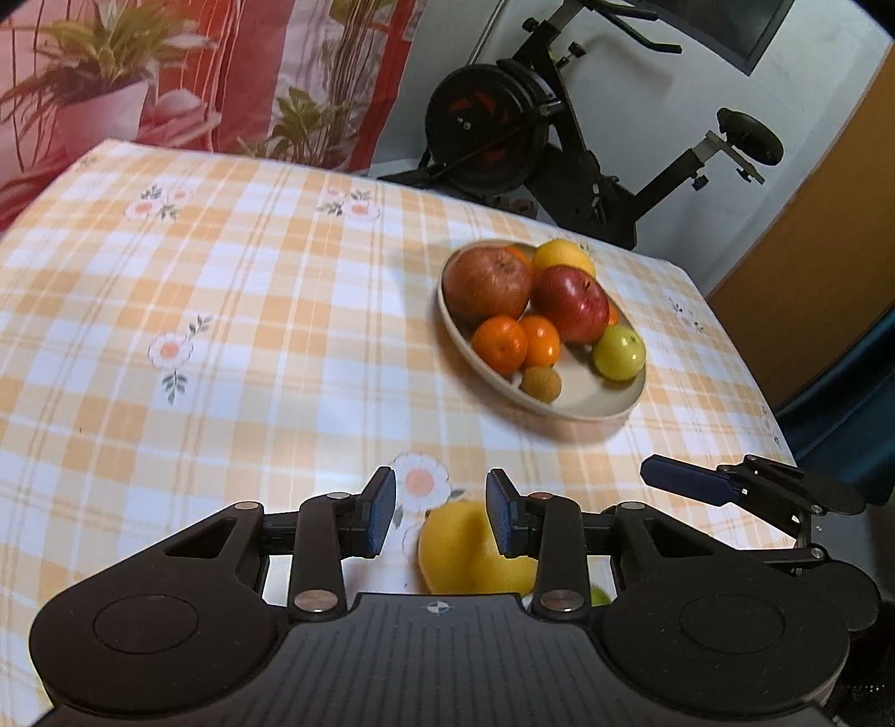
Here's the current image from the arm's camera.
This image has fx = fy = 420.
In the depth comparison of the red apple seen at 571,302 and the orange-checked tablecloth seen at 252,336, the closer one is the orange-checked tablecloth.
Between the exercise bike seen at 532,129 and the brownish apple seen at 487,283, the one more in the foreground is the brownish apple.
The small brown fruit seen at 541,383 has a depth from the camera of 284 mm.
The small brown fruit seen at 541,383 is roughly 29 mm across.
